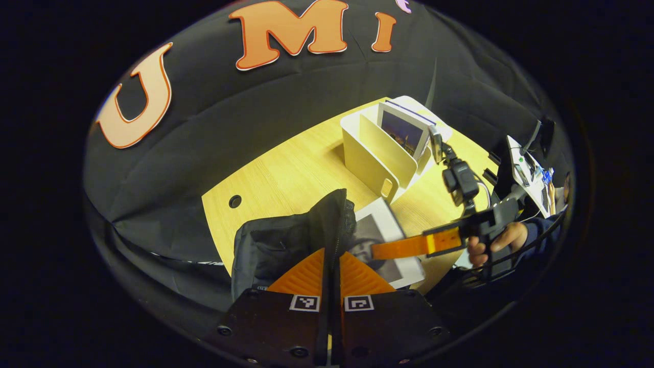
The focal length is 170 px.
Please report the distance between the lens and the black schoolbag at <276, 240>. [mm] 363 mm
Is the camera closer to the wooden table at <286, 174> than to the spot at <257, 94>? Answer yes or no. no
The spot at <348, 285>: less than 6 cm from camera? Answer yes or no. no
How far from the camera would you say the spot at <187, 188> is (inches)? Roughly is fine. 18 in
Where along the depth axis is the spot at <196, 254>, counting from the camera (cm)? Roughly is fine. 60 cm
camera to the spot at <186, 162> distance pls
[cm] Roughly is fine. 39 cm
